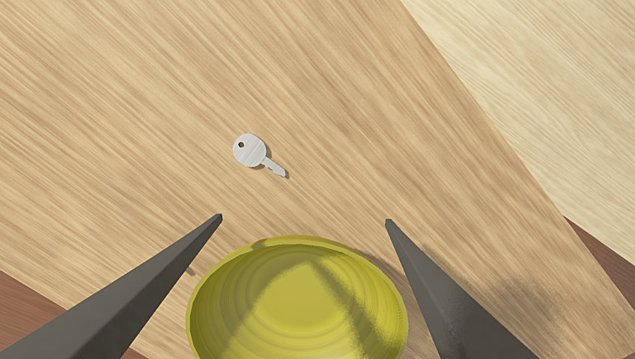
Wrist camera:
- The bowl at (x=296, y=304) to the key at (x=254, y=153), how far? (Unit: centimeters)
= 13.3
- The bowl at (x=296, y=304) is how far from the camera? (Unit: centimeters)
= 20.6
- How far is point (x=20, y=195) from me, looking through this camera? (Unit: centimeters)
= 18.0
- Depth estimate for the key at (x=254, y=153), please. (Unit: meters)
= 0.166
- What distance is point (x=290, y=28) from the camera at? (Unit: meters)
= 0.146
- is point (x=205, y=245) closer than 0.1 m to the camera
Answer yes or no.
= No.
